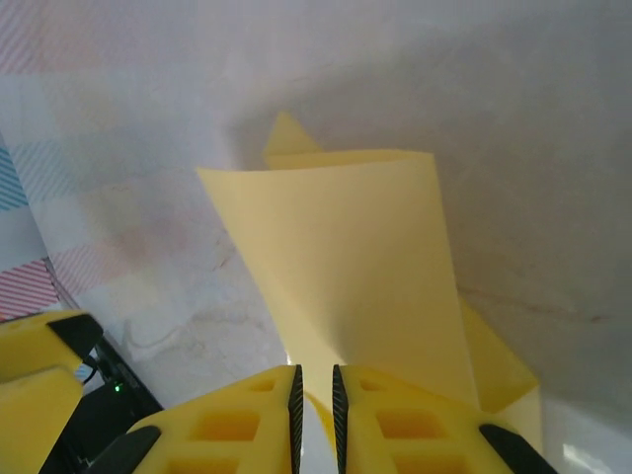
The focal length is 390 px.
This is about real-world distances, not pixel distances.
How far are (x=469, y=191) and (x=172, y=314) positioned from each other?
0.709 feet

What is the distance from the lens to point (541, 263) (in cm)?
7.7

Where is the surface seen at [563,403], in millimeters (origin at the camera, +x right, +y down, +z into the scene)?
(55, 36, 85)

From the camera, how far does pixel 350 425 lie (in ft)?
0.21

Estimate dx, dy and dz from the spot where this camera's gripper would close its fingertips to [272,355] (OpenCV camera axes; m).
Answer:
(-0.019, 0.018, 0.081)

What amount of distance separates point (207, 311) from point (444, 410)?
160mm

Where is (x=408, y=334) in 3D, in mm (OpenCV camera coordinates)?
(25, 25, 99)

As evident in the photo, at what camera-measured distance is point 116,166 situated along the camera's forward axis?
0.744 feet

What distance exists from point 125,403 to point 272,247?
36.3 cm

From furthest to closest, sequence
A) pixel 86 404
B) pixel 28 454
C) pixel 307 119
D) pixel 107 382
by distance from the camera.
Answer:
pixel 107 382
pixel 86 404
pixel 28 454
pixel 307 119

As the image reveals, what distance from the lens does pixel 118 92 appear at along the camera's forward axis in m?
0.19

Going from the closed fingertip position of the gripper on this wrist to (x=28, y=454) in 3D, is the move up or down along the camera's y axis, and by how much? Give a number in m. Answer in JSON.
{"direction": "down", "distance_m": 0.040}

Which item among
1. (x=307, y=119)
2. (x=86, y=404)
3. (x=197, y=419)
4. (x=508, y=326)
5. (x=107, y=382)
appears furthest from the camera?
(x=107, y=382)

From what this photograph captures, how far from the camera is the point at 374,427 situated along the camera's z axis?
6.2 centimetres

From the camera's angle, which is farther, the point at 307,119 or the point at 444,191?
the point at 307,119

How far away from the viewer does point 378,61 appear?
86 mm

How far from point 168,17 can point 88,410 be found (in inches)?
15.44

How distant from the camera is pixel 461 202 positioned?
8.5 centimetres

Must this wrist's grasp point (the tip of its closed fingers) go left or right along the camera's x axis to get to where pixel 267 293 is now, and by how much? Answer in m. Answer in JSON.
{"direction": "left", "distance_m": 0.019}

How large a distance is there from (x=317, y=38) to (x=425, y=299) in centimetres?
6.9

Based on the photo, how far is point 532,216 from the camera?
2.96 inches

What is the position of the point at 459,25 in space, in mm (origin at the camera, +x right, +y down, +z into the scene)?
(28, -40, 72)

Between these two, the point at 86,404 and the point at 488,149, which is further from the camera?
the point at 86,404

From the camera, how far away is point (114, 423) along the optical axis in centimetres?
38.7

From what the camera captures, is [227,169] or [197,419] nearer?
[197,419]

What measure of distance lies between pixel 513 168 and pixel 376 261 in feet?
0.12

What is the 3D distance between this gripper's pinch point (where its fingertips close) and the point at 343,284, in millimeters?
29
